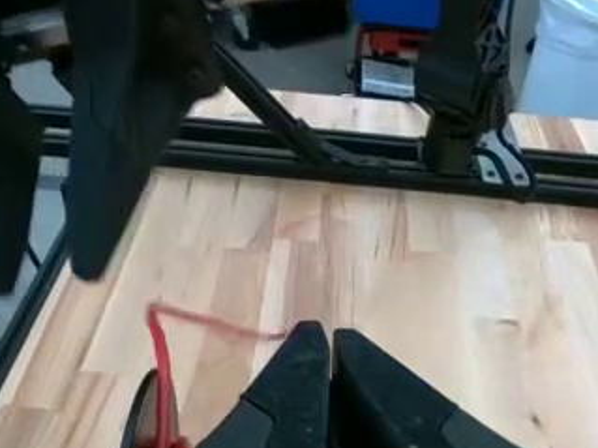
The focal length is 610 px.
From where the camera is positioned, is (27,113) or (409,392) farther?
(27,113)

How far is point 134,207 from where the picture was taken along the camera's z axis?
159 millimetres

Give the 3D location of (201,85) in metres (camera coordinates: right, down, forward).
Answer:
(-0.030, -0.042, 0.184)

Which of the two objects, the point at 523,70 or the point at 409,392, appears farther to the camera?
the point at 523,70

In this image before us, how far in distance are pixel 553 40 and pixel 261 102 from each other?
1366mm

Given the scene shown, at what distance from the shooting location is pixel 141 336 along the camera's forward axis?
19.19 inches

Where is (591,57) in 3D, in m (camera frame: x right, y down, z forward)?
(0.768, -0.438, 1.646)

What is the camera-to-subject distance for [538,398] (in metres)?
0.471

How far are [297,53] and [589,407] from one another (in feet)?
7.422

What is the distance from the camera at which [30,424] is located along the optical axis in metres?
0.421

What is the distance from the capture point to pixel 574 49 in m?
1.659

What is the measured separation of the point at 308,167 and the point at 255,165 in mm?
56

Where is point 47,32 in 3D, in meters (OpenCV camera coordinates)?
(-0.073, -0.055, 0.174)

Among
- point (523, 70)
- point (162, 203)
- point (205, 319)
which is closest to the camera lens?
point (205, 319)

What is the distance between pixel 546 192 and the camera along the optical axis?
652 mm

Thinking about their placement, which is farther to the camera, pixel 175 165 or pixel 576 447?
pixel 175 165

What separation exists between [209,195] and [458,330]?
0.281 meters

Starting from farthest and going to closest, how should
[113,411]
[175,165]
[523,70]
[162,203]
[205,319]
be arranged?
[523,70]
[175,165]
[162,203]
[205,319]
[113,411]

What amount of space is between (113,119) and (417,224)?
0.497m

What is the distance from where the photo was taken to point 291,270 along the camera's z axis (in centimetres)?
55.5

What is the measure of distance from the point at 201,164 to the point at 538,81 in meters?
1.446

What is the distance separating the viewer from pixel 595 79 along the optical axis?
1.697m

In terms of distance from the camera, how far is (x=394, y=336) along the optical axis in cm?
50.7
